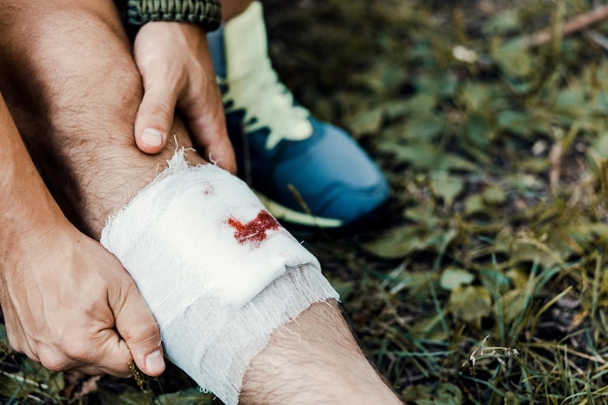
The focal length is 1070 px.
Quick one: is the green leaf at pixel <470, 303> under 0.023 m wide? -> nope
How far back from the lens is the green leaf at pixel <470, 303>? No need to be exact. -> 1.2 m
